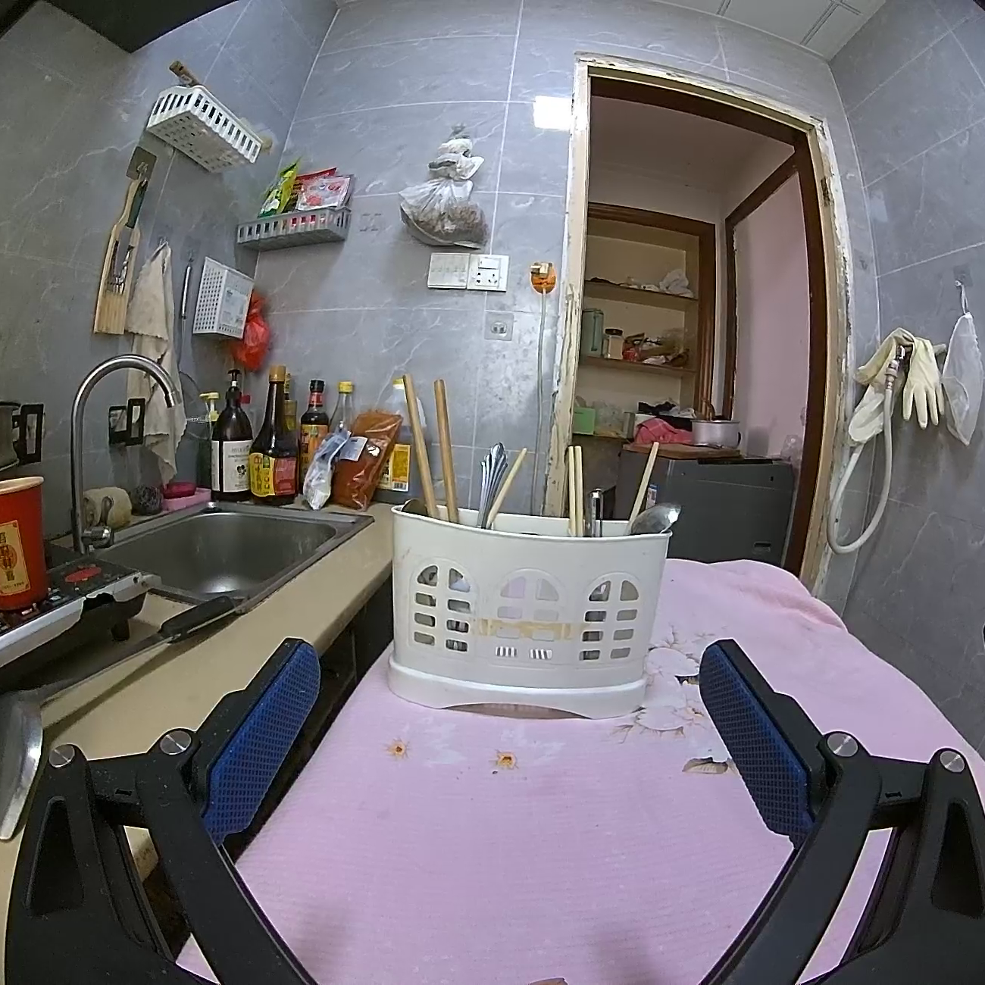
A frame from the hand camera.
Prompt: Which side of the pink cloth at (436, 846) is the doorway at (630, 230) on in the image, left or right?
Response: right

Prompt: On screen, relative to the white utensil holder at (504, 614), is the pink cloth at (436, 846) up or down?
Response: down

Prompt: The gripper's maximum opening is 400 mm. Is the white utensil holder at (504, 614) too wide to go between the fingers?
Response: nope

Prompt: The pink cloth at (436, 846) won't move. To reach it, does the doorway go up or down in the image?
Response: down

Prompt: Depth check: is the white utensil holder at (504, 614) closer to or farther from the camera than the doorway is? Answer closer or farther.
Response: closer

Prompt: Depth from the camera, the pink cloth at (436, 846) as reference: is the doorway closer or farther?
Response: farther

